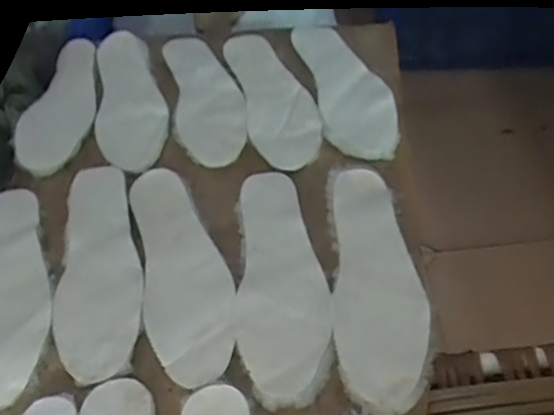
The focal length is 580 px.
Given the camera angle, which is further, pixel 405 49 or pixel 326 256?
pixel 405 49

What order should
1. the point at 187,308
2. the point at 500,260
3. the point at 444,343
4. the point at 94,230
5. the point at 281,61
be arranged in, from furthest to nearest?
the point at 444,343 → the point at 500,260 → the point at 281,61 → the point at 94,230 → the point at 187,308

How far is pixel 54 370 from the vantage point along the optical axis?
548 mm

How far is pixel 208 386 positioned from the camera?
1.678 feet

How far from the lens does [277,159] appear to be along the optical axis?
0.677 metres

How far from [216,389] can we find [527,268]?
946 mm

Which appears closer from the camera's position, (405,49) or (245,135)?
(245,135)

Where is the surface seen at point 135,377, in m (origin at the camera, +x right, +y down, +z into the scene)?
(-0.130, 0.157, 0.536)

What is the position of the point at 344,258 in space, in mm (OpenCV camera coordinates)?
(67, 50, 579)

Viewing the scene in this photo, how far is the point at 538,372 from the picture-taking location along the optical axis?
1.810 ft

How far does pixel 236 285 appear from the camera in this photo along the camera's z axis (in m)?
0.576

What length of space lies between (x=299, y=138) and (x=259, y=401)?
0.308 metres

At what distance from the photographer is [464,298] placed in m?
1.328

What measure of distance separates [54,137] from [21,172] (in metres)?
0.058

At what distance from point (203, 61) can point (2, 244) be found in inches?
12.99

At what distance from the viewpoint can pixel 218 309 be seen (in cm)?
56.0

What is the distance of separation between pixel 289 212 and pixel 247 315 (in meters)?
0.123

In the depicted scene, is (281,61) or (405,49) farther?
(405,49)

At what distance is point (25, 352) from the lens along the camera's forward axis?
0.546 m

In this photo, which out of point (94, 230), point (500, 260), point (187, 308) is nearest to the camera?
point (187, 308)

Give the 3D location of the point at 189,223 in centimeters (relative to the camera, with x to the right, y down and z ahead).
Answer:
(-9.4, 1.7, 62.3)

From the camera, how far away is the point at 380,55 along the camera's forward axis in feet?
2.502

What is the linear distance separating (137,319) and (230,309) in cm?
9.0
